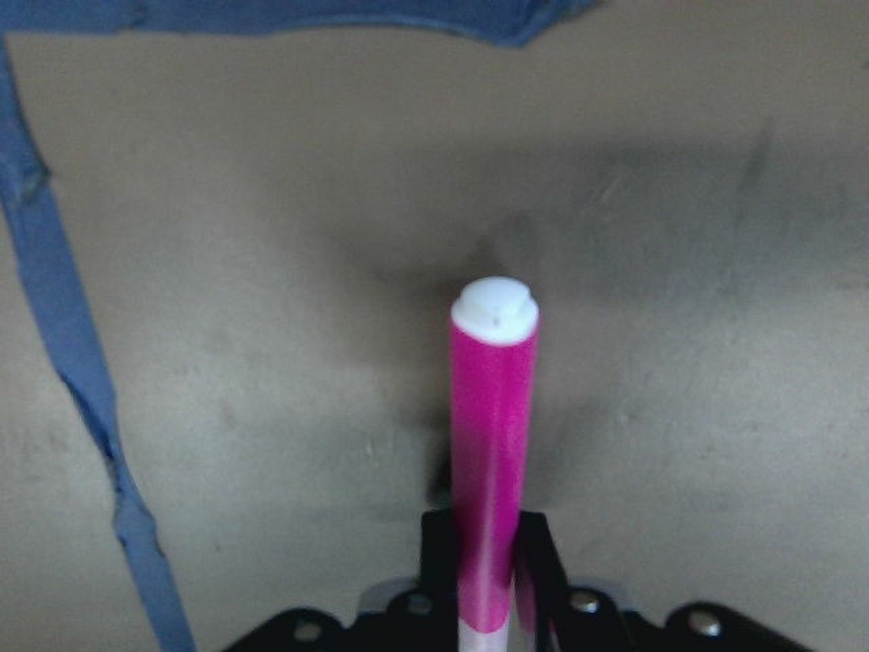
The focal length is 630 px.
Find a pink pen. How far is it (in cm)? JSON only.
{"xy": [493, 333], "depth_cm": 10.7}
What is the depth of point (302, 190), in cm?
10.2
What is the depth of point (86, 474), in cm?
13.6
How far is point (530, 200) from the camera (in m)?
0.107
